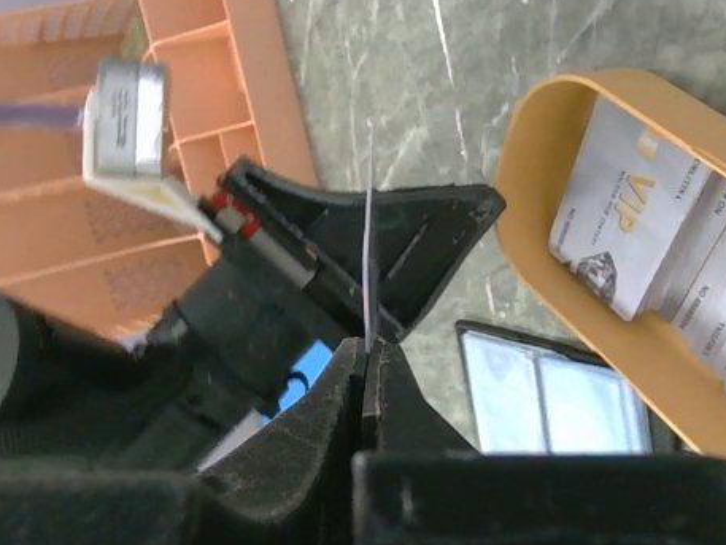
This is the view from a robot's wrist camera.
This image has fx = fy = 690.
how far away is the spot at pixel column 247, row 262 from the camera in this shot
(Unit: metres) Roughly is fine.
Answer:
0.26 metres
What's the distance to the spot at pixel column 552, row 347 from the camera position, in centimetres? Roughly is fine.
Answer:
38 centimetres
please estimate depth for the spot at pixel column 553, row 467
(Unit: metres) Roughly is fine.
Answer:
0.03 metres
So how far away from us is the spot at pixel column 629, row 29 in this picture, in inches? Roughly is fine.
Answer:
11 inches
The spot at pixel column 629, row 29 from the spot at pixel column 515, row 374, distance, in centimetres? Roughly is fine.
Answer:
20 centimetres
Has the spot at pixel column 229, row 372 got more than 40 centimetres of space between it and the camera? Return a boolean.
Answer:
false
